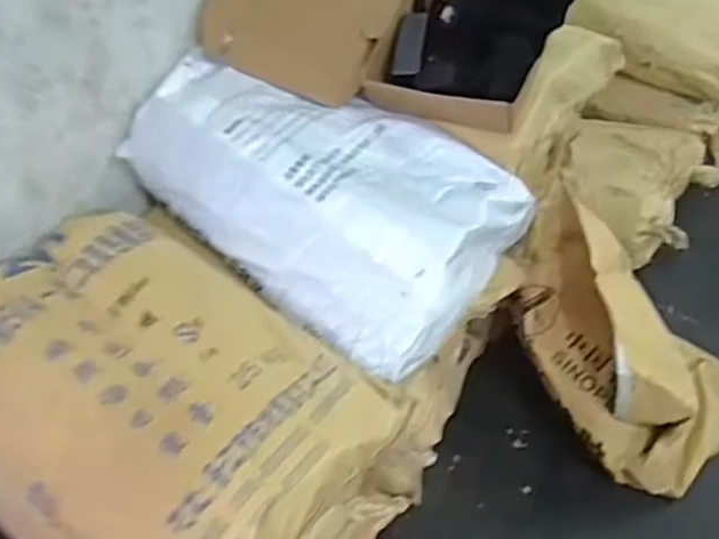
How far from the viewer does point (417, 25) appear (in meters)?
1.282

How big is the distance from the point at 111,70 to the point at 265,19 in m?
0.302

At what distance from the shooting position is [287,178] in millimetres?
1113

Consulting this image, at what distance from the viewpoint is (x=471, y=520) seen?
4.416 feet

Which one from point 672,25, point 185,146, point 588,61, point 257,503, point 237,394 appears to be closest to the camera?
point 257,503

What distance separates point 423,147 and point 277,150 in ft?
0.861

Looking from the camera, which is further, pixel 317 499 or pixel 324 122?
pixel 324 122

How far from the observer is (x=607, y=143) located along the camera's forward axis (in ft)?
6.063

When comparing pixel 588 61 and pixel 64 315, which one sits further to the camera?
pixel 588 61

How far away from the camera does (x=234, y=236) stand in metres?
1.147

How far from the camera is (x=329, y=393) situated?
3.199 feet

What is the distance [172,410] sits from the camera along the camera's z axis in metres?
0.881

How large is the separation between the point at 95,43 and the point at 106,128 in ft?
0.484

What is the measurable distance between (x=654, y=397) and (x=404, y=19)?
828 mm

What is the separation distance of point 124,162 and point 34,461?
1.764ft

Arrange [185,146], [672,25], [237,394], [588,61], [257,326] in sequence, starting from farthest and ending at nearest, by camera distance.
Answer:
[672,25], [588,61], [185,146], [257,326], [237,394]

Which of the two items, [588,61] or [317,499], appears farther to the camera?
[588,61]

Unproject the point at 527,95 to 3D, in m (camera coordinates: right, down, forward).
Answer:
(0.306, -0.318, 1.233)

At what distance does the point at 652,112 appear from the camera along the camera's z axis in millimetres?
2011

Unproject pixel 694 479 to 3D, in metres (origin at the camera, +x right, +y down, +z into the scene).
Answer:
(0.689, 0.431, 1.392)

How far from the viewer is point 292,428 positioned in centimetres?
90.4

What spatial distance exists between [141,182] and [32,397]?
0.468 metres

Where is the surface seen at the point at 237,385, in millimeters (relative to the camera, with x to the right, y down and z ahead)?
(-168, 159, 925)
